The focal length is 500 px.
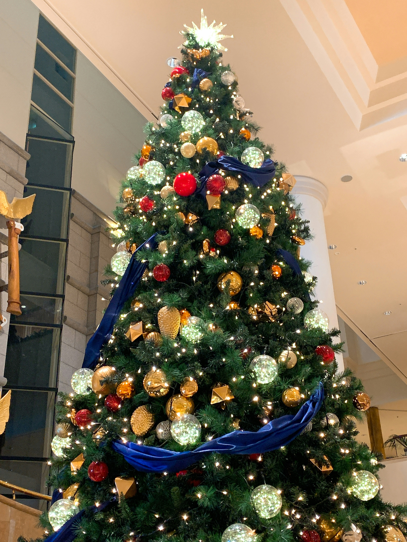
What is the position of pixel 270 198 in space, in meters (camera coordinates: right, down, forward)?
(0.36, -0.39, 2.68)

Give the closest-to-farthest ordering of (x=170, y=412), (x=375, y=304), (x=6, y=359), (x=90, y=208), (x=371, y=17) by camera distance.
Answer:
(x=170, y=412), (x=371, y=17), (x=6, y=359), (x=90, y=208), (x=375, y=304)

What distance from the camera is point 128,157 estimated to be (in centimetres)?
873

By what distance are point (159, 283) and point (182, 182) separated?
504 mm

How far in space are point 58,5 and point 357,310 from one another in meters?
7.66

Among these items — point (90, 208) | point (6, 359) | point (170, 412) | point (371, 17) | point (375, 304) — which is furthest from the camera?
point (375, 304)

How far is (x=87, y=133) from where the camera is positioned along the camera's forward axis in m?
8.12

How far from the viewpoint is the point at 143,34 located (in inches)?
183

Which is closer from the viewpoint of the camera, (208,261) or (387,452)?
(208,261)

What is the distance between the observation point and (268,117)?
5371 millimetres

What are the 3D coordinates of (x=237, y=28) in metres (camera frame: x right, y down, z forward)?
(0.30, -2.19, 4.51)

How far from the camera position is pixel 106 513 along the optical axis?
1913mm

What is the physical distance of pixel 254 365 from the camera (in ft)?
6.51

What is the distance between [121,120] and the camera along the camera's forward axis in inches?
350

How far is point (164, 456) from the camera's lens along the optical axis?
178 cm

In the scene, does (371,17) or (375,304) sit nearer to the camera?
(371,17)

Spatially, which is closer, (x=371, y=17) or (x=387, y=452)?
(x=371, y=17)

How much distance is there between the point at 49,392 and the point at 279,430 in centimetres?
505

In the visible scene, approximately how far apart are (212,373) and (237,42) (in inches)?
143

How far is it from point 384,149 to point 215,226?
399 centimetres

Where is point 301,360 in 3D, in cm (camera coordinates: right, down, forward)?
(44, 41, 226)

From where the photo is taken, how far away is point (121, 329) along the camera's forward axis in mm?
2387

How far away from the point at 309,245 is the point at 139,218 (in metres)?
3.43
